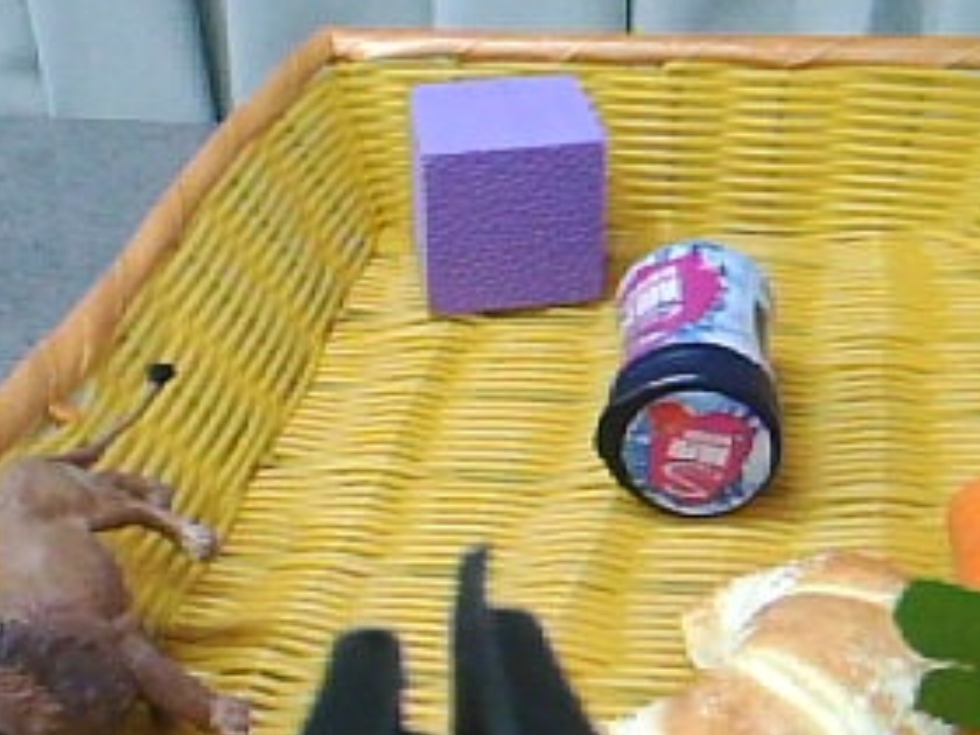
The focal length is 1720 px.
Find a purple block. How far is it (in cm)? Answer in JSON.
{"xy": [509, 148], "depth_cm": 54.8}
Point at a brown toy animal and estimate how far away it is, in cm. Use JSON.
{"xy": [50, 670], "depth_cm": 35.6}
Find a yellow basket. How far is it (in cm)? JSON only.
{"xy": [953, 215], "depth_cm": 60.9}
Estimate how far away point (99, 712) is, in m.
0.360
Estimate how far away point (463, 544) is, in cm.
47.5
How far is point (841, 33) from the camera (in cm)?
73.2
